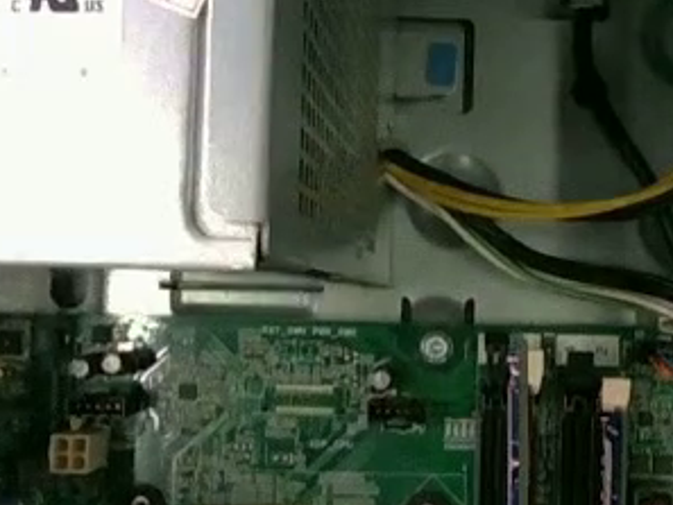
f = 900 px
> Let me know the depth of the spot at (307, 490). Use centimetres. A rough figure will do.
It's about 24 cm away.
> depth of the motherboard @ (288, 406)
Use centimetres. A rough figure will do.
I'd estimate 24 cm.
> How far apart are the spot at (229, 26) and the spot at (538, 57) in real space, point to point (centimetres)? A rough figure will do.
Roughly 16 cm.
